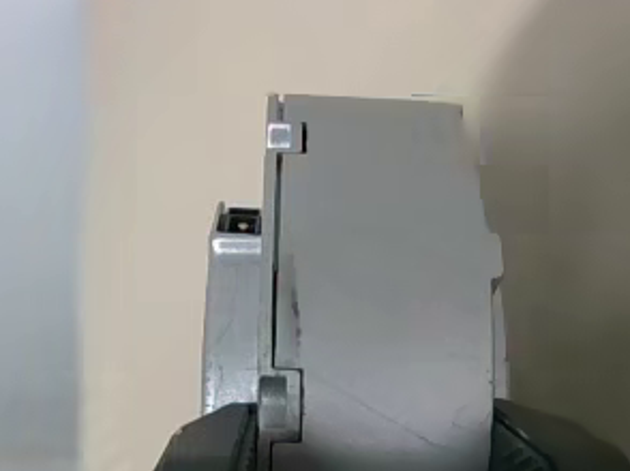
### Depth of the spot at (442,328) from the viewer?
About 3.6in.

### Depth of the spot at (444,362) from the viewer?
About 3.5in.

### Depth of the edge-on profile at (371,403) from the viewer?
About 3.4in.

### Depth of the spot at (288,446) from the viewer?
About 3.3in.

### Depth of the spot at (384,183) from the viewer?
About 4.1in.

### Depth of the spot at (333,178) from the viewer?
About 4.1in.

